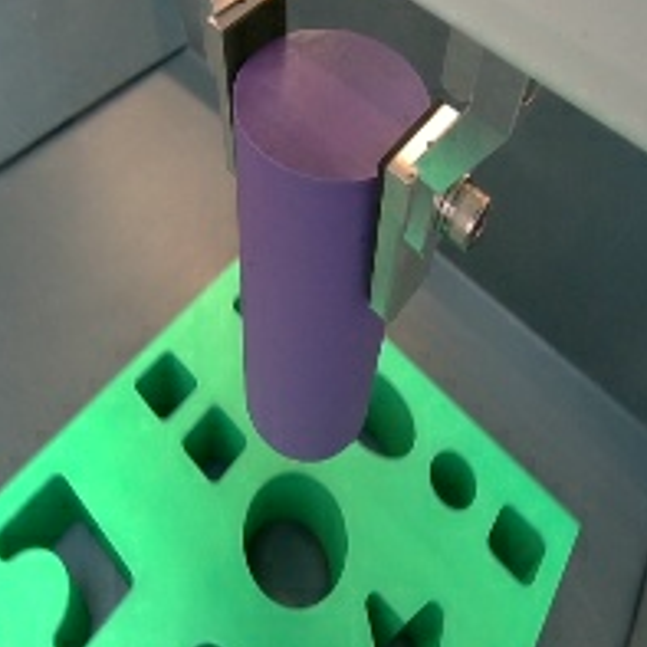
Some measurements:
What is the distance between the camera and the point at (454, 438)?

I'd say 29.5 centimetres.

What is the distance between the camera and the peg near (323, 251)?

I'd say 13.0 centimetres.

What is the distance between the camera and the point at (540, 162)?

I'd say 36.2 centimetres.

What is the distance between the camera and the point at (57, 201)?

I'd say 39.3 centimetres.

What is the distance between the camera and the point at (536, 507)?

I'd say 28.4 centimetres.

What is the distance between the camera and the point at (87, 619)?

I'd say 24.9 centimetres.

